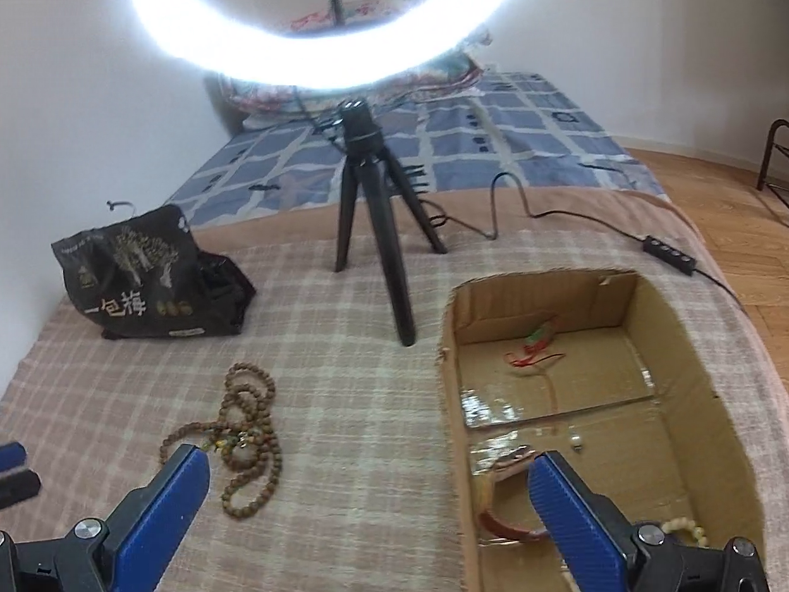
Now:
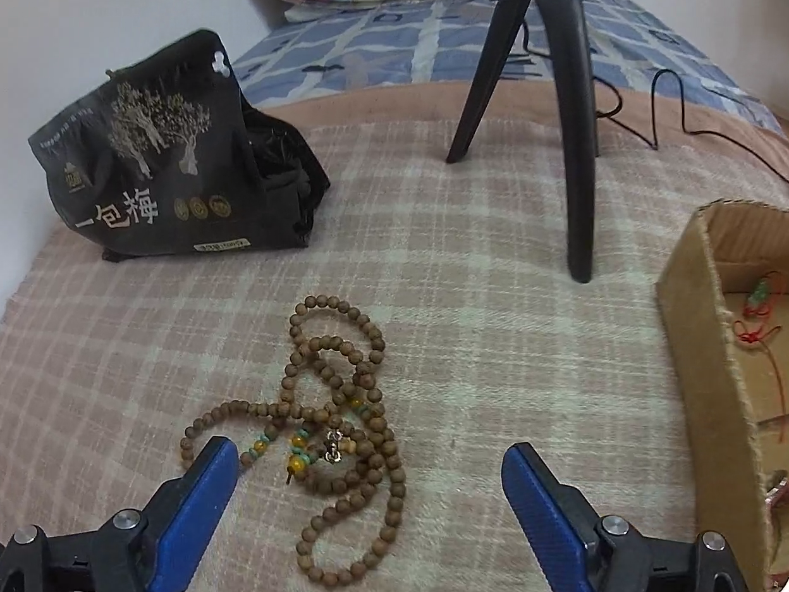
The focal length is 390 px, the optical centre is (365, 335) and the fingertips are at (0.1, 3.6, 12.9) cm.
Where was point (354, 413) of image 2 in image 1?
[257, 426]
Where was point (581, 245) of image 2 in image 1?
[401, 323]
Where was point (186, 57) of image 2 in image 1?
[162, 218]
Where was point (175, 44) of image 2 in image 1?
[156, 210]
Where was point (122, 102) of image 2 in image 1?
[124, 237]
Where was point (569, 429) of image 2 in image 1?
[376, 430]
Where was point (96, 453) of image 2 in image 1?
[102, 462]
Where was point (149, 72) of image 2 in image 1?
[141, 224]
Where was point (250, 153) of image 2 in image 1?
[201, 276]
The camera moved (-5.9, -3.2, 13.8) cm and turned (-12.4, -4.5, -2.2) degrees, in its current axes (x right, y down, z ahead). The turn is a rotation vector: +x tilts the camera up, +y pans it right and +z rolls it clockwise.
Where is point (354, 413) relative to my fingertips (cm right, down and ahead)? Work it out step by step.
Same point in image 1: (257, 426)
Lens distortion: small
Corrected for the turn = (257, 426) rotated by (12.4, 4.5, 2.2) degrees = (290, 336)
Parallax in y = 336 - 413 = -77 px
Pixels from centre = 336 - 335 = 1 px
Depth = (focal length × move down - pixels from centre × move ahead) / parallax = (390 × (-3.2) - 1 × 13.8) / (-77) = (-1248 - 13.8) / (-77) = -1261.8 / (-77) = 16.4 cm
Right of the camera = (x - centre x) × depth / focal length = (354 - 365) × 16.4 / 390 = -0.5 cm
Down from the camera = (y - centre y) × depth / focal length = (413 - 335) × 16.4 / 390 = 3.3 cm
From the fingertips = (right, down, depth) - fingertips = (-0.5, 3.3, 16.4) - (0.1, 3.6, 12.9) = (-0.6, -0.3, 3.5) cm
Between the fingers? no
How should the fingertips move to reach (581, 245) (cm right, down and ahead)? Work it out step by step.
Same point in image 1: (401, 323)
Lens distortion: too large to triangulate
Depth by eye ≈ 18.3 cm
Right of the camera ≈ 11.7 cm
Down from the camera ≈ -4.8 cm
From the fingertips = (right, down, depth) - fingertips = (11.7, -4.8, 18.3) - (0.1, 3.6, 12.9) = (11.6, -8.4, 5.4) cm
Between the fingers? no
